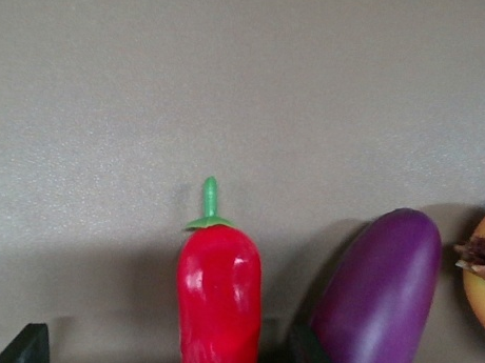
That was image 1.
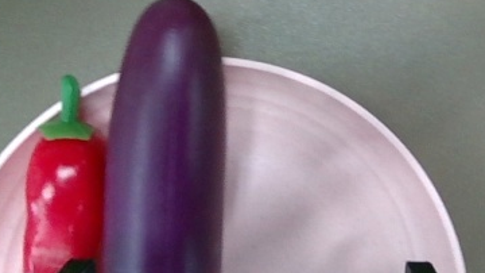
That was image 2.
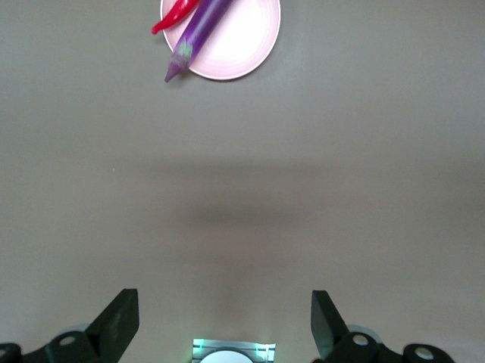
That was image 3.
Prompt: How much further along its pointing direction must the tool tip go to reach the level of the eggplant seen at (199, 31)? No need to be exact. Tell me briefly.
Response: Looks like 32 centimeters.

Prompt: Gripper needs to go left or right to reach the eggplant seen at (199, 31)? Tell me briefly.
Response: Left, that's it.

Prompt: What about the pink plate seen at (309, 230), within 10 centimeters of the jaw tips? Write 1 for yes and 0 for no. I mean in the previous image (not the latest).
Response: 1

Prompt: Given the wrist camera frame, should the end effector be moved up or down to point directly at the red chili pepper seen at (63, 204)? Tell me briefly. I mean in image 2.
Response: Move up in the image.

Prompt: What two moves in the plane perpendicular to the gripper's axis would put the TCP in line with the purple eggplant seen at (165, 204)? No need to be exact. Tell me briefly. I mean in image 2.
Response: It needs 3 centimeters to the left and 2 centimeters up.

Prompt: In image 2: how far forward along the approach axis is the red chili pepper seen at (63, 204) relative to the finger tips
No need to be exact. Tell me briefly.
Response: The red chili pepper seen at (63, 204): 2 centimeters.

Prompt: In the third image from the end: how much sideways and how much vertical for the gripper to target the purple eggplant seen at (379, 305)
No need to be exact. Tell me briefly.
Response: About 8 centimeters to the right and 2 centimeters up.

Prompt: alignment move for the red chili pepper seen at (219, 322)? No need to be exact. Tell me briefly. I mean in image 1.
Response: Roughly 2 centimeters to the right and 1 centimeter up.

